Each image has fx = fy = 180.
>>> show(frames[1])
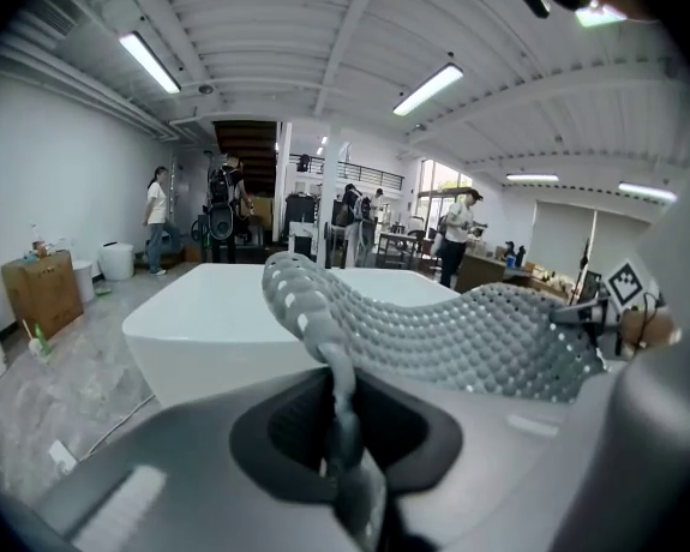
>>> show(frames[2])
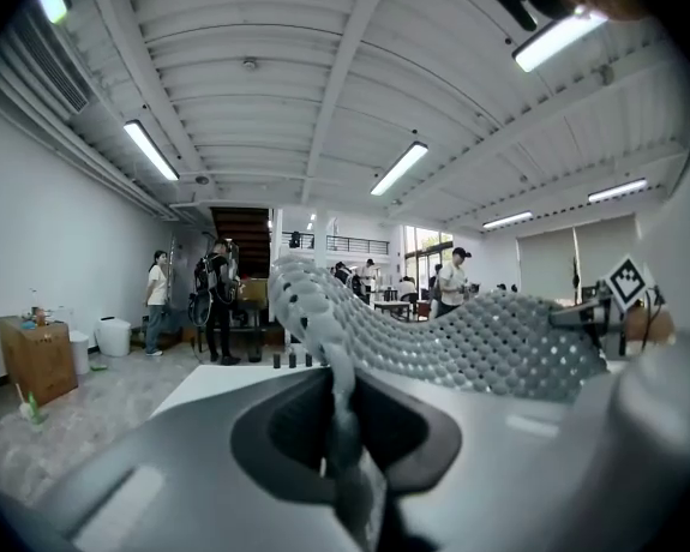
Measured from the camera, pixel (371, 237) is 16.7 feet away.
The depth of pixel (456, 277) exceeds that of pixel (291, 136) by 1.3 feet.
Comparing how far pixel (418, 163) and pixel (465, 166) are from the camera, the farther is pixel (418, 163).
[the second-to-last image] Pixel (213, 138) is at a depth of 9.2 feet.
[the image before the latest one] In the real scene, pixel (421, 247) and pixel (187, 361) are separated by 14.9 feet, point to point.
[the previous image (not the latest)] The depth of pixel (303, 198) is 10.2 feet.
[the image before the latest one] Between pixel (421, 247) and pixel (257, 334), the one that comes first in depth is pixel (257, 334).
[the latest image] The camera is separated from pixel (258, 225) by 12.0 feet.
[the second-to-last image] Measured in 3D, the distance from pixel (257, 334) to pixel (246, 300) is 0.7 feet.
